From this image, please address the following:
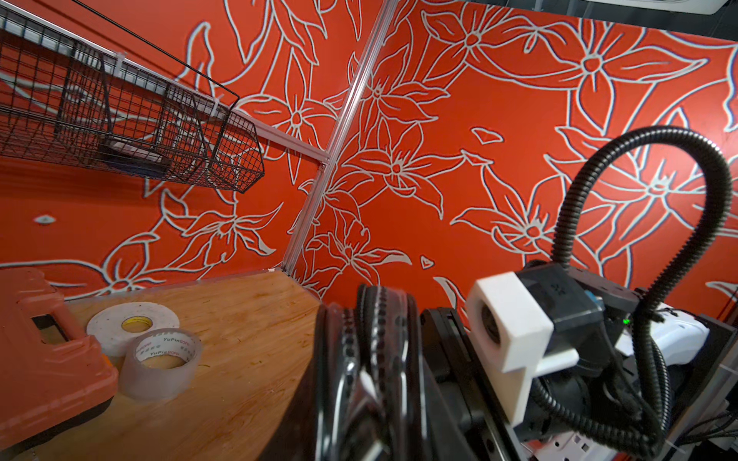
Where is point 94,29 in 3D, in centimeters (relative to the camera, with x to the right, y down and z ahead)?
(-39.1, -25.4, 36.1)

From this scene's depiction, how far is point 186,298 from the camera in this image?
0.58m

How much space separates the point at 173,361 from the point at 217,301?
18.5 centimetres

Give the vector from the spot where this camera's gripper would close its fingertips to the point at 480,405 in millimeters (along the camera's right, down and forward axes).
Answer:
(62, 49, 55)

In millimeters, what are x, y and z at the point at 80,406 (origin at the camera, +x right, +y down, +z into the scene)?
(-339, 199, 299)

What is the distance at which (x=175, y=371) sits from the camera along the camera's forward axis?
377 mm

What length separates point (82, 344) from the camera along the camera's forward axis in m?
0.34

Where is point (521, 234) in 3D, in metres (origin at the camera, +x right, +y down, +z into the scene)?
(0.378, 0.026, 0.658)

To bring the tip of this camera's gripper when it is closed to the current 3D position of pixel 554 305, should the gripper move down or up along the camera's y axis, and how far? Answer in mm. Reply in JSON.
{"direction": "up", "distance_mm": 17}

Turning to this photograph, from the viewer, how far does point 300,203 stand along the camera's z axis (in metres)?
0.89

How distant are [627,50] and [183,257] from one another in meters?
1.12

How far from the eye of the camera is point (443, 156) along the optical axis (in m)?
0.75

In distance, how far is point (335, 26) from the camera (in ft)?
2.29

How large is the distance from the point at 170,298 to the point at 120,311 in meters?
0.10

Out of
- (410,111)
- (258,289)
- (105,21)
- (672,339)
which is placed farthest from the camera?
(410,111)

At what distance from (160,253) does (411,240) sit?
62.5 centimetres

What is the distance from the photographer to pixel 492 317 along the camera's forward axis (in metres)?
0.12

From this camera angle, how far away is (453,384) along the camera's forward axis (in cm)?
15.6

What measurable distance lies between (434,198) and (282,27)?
54.4 centimetres

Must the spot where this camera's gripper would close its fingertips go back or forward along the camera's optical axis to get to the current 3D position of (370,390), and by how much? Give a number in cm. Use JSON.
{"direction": "back", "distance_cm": 2.8}

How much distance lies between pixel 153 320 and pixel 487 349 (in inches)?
23.29

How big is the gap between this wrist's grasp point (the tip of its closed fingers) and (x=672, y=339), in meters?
0.41

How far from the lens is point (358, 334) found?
0.08 meters

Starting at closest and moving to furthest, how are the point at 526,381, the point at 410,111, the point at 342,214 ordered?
the point at 526,381
the point at 410,111
the point at 342,214

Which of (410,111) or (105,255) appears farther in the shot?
(410,111)

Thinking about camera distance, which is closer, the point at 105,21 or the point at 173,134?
the point at 105,21

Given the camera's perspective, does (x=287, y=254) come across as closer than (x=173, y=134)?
No
